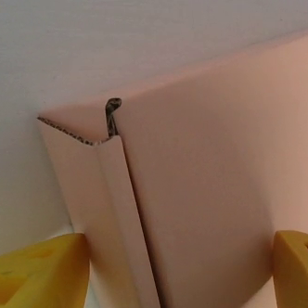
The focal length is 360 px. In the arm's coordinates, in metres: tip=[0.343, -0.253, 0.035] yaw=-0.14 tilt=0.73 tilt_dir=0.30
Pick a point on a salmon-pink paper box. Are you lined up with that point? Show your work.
Salmon-pink paper box: at (286, 136)
Where the gripper would land if lowered vertically: (178, 251)
Gap right in the picture ≈ 0.023 m
Gap up in the picture ≈ 0.030 m
Picture right, in the arm's axes = (cos(yaw), sin(yaw)) = (cos(-0.14), sin(-0.14)) = (0.990, -0.140)
Picture up, in the arm's axes = (-sin(yaw), cos(yaw)) = (0.140, 0.990)
Move = gap right · picture right + gap up · picture up = 0.023 · (0.990, -0.140) + 0.030 · (0.140, 0.990) = (0.027, 0.026) m
New position = tip + move = (0.343, -0.253) + (0.027, 0.026) = (0.370, -0.227) m
Length of the move = √(0.027² + 0.026²) = 0.037 m
Lined up (within 0.02 m)? 0.037 ≥ 0.02, so no
